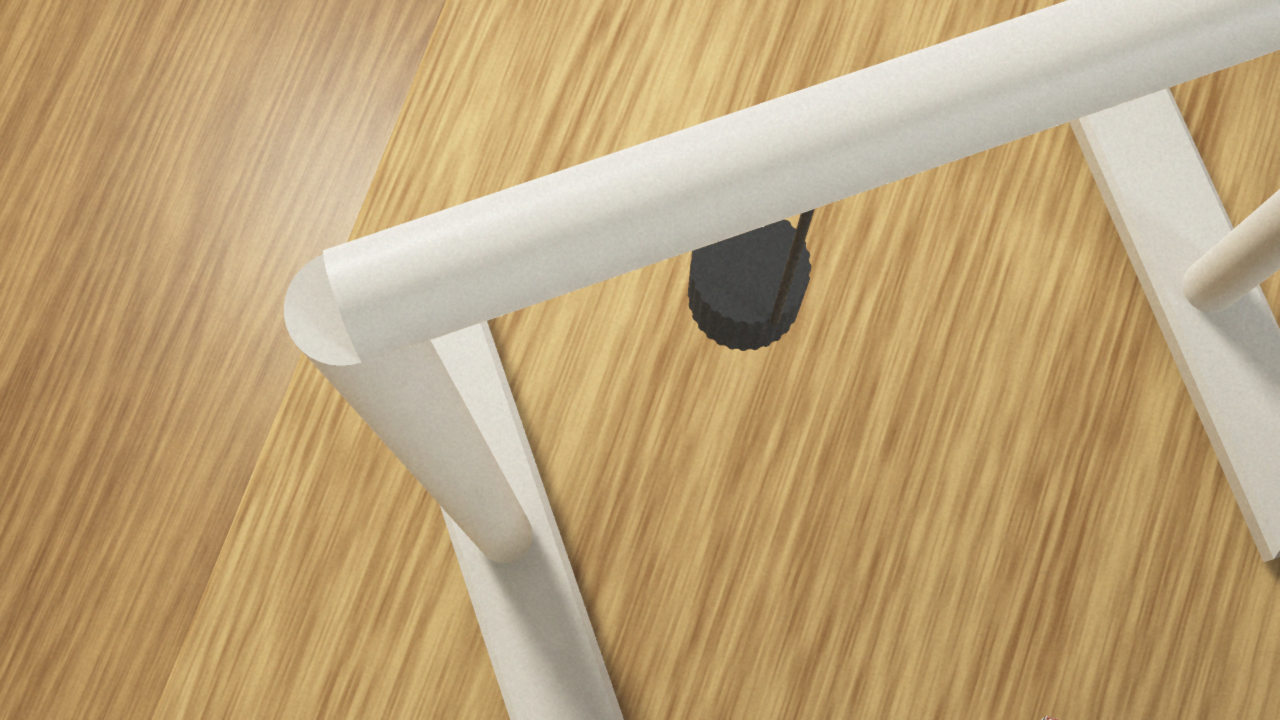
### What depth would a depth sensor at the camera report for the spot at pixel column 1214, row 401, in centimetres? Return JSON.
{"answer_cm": 47.2}

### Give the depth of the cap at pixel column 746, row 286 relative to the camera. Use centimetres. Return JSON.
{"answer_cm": 31.9}

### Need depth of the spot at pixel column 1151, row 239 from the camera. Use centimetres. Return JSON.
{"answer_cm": 48.3}

